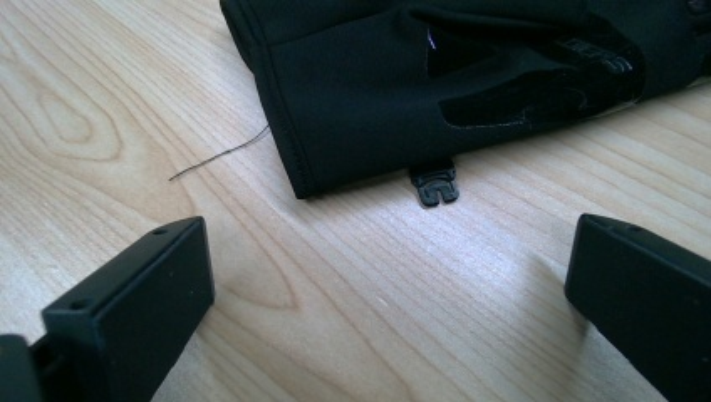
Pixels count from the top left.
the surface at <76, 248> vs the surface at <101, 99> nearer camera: The surface at <76, 248>.
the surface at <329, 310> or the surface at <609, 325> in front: The surface at <609, 325>.
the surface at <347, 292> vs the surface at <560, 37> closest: The surface at <347, 292>.
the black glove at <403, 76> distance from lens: 115 mm.
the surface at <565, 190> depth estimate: 110 mm.
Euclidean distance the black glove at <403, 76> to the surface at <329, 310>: 74 mm.
